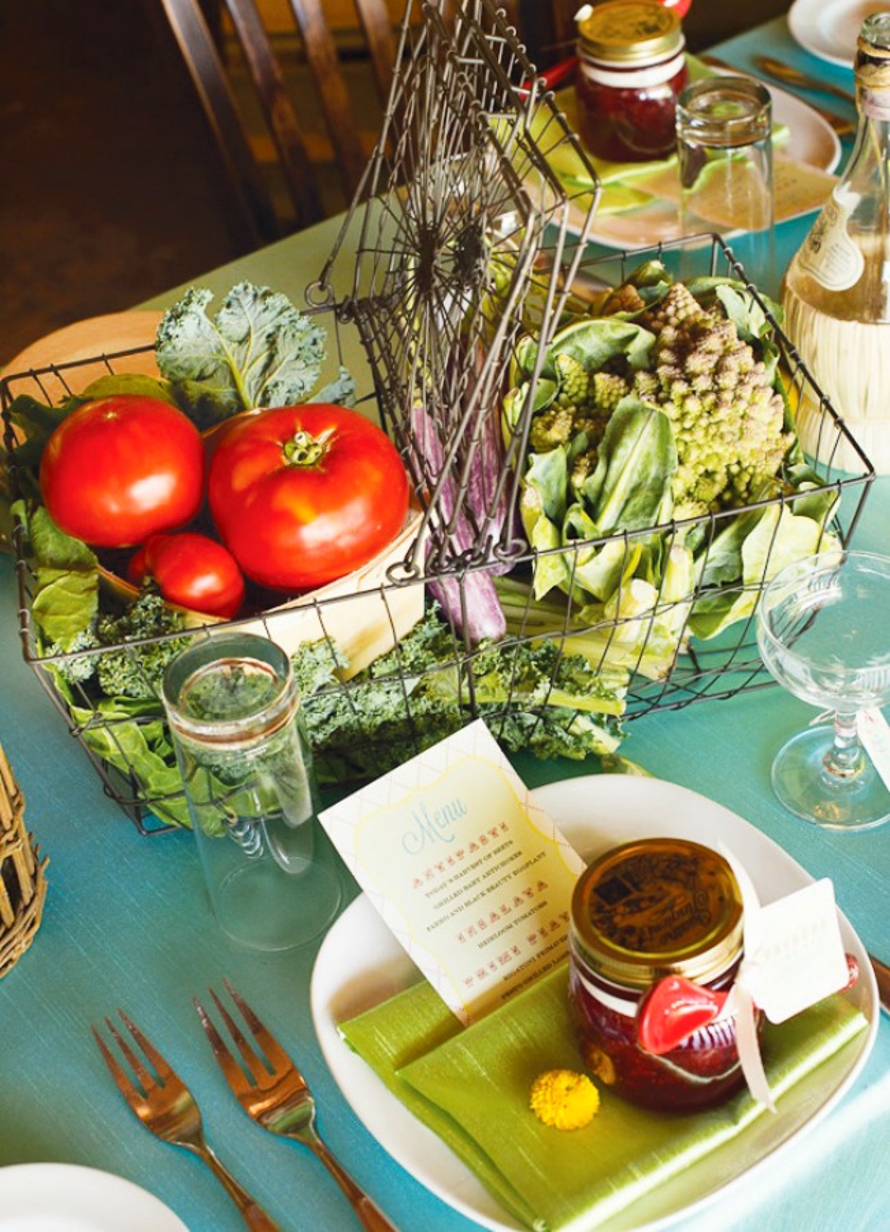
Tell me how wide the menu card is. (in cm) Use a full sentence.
To grasp the menu card, the gripper must open about 7.9 centimeters.
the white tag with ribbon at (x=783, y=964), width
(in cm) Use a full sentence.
The physical width of the white tag with ribbon at (x=783, y=964) comes out to 3.8 centimeters.
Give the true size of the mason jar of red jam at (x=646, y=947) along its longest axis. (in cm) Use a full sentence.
Lengthwise, the mason jar of red jam at (x=646, y=947) comes in at around 9.8 centimeters.
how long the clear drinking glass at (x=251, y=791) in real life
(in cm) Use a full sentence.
The maximum extent of the clear drinking glass at (x=251, y=791) is roughly 13.1 centimeters.
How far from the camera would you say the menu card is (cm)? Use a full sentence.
Looking through the camera, the menu card is about 84.1 centimeters away.
